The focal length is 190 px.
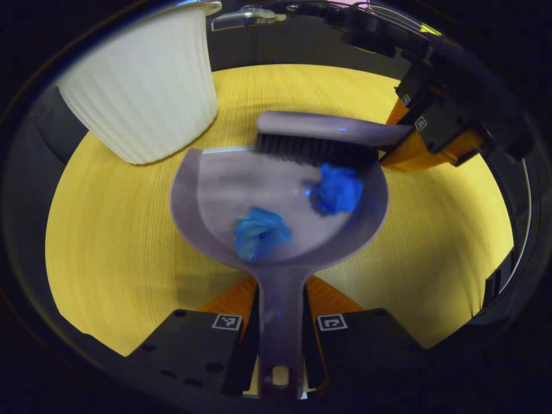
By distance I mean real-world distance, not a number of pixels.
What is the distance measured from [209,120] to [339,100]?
194 millimetres

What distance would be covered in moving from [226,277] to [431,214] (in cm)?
21.9

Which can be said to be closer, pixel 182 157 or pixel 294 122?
pixel 294 122

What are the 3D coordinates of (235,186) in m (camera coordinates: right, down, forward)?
(-0.036, -0.021, 0.159)

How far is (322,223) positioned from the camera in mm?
146

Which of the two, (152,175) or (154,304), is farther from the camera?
(152,175)

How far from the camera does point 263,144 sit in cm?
16.2

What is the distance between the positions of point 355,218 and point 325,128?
8.5cm

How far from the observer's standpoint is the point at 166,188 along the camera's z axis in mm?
156

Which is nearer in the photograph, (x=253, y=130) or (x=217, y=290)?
(x=217, y=290)

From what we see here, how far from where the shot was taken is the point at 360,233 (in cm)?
12.6

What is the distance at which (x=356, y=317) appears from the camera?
65mm

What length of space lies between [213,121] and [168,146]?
0.07 m

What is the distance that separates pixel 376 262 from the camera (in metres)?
0.13

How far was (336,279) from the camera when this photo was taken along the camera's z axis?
127mm

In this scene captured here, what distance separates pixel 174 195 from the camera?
130mm

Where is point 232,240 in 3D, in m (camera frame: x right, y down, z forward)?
(-0.035, 0.030, 0.142)
